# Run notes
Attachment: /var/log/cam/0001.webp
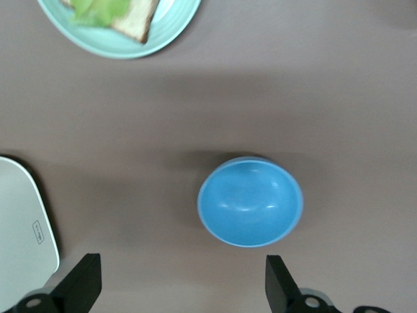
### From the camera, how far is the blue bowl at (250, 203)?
0.417m

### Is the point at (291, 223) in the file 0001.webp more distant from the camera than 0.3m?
yes

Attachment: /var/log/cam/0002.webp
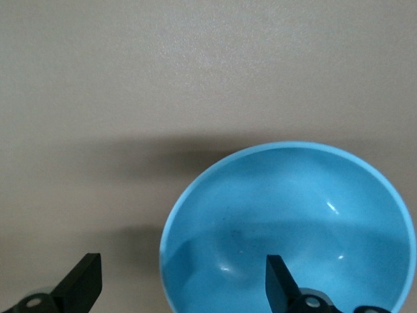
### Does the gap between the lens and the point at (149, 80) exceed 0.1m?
yes

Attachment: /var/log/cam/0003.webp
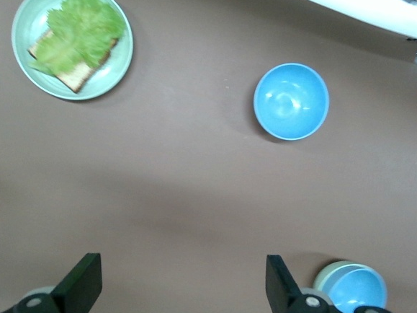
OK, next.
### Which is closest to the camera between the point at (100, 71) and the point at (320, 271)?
the point at (100, 71)

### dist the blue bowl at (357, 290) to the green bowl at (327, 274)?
0.092m

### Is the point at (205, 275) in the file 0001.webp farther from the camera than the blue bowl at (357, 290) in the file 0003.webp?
no

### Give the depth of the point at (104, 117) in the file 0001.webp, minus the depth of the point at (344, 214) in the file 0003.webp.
-0.190m

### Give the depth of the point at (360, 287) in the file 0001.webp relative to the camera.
0.482m

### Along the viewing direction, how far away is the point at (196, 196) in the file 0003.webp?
0.543m

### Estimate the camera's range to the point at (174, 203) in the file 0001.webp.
0.438m

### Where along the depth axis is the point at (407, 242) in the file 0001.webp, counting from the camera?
0.441m

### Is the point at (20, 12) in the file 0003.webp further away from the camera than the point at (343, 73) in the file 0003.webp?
no

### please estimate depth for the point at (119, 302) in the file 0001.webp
0.534m

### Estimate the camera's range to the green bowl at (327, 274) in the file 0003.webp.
0.548m

